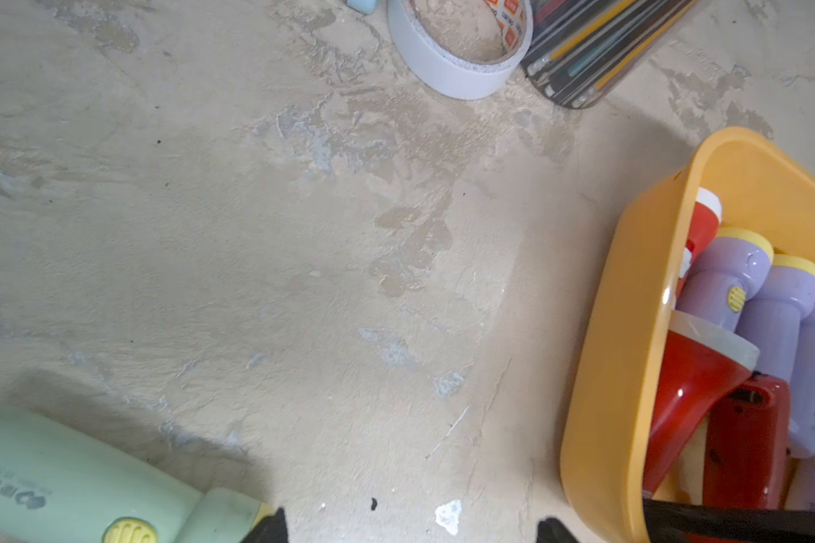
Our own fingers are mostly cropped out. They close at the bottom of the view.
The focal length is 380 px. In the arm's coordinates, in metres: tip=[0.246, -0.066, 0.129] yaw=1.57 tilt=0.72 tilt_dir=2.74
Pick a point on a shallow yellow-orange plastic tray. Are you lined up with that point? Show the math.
Shallow yellow-orange plastic tray: at (775, 200)
Where the gripper would land if lowered vertically: (347, 465)
Error right in the picture ≈ 0.263 m
Error up in the picture ≈ 0.150 m
Picture right, in the arm's axes = (cos(yaw), sin(yaw)) = (cos(1.57), sin(1.57)) = (0.001, 1.000)
Picture up, in the arm's axes = (-sin(yaw), cos(yaw)) = (-1.000, 0.001)
Move = error right * picture right + error up * picture up = 0.263 * (0.001, 1.000) + 0.150 * (-1.000, 0.001) = (-0.150, 0.263) m
New position = tip + move = (0.246, -0.066) + (-0.150, 0.263) = (0.096, 0.197) m
Distance to move = sqrt((-0.150)^2 + 0.263^2) = 0.303 m
Lined up (within 0.02 m)? 0.303 >= 0.02, so no
